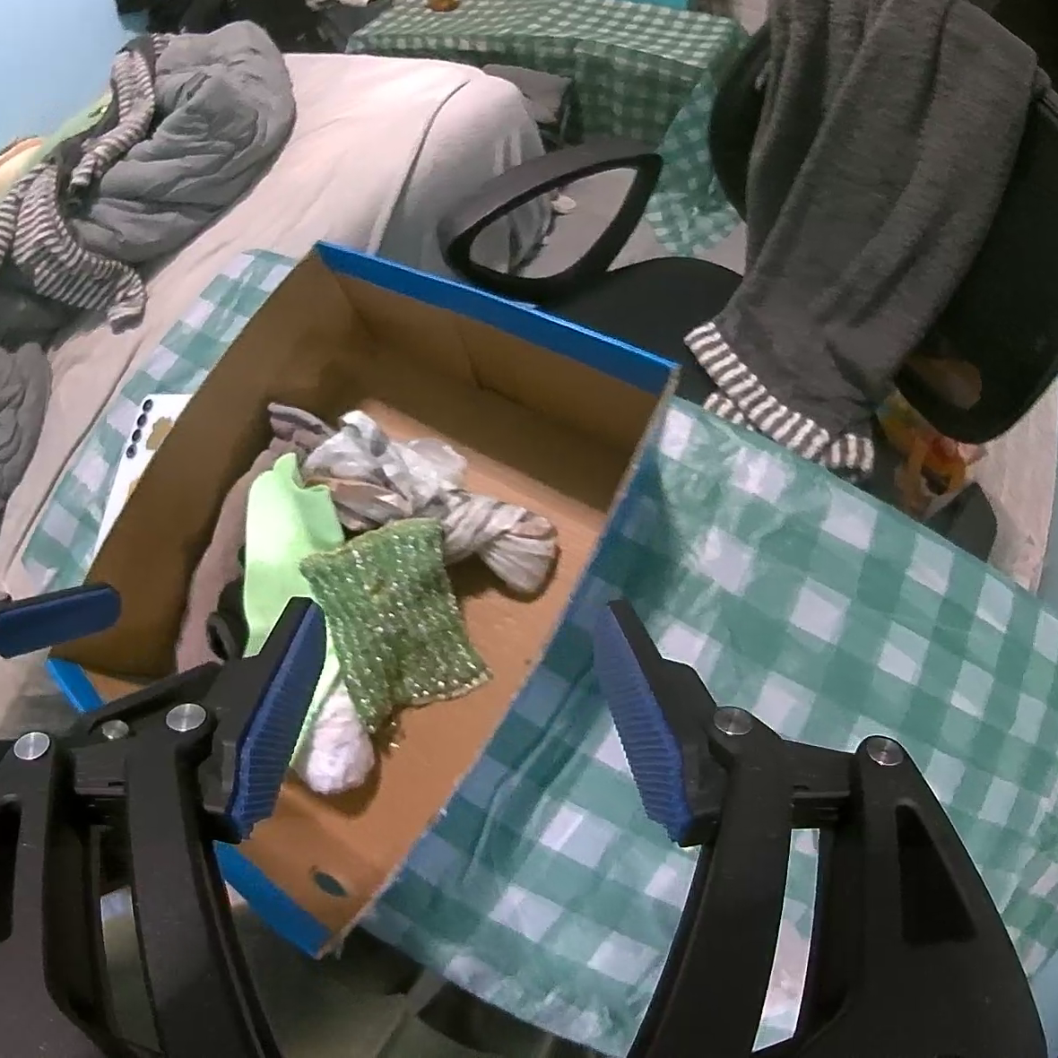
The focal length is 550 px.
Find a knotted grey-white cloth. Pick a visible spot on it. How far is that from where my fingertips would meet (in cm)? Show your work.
Where the fingertips would meet: pixel (460, 625), depth ~ 12.9 cm
Knotted grey-white cloth: pixel (377, 481), depth ~ 28.5 cm
Forward = object depth - fingertip depth = 28.5 - 12.9 = 15.6 cm
Right of the fingertips ~ -4.1 cm
Down from the fingertips ~ -3.2 cm
Distance = sqrt(forward**2 + right**2 + down**2) = sqrt(15.6**2 + (-4.1)**2 + (-3.2)**2) = 16.4 cm
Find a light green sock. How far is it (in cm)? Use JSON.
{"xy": [292, 521], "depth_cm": 28.4}
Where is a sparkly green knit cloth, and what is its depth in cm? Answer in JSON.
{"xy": [382, 590], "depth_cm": 28.3}
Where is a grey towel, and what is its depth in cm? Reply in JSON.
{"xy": [850, 165], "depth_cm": 36.0}
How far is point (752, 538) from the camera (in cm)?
29.2
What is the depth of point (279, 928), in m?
0.166
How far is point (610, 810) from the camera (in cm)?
25.6
